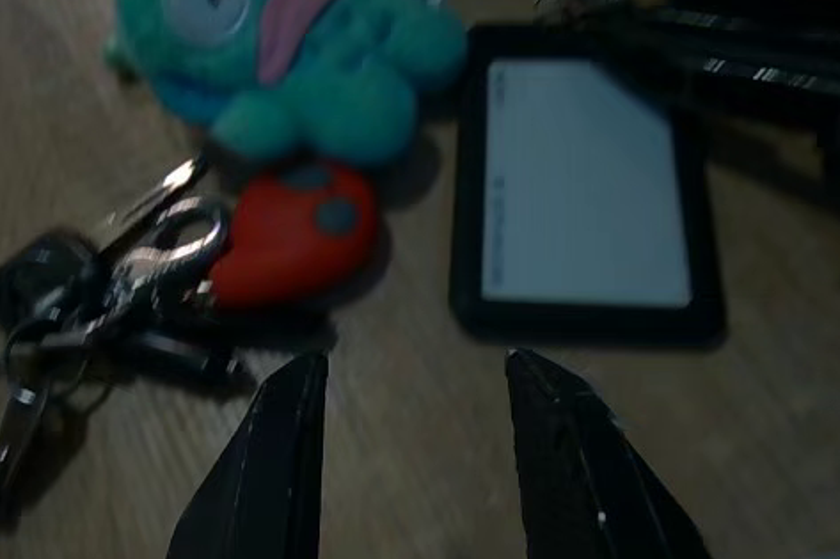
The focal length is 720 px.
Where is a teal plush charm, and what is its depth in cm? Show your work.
Pixel: (288, 39)
Endpoints: (116, 4), (454, 79)
Apparent span = sqrt((454 - 116)**2 + (79 - 4)**2) = 346 px
Physical span ~ 10.0 cm
Depth = focal length * physical span / apparent span = 720 * 10.0 / 346 = 20.8 cm
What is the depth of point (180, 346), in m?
0.19
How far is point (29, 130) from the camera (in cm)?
24.7
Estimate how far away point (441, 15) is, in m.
0.21
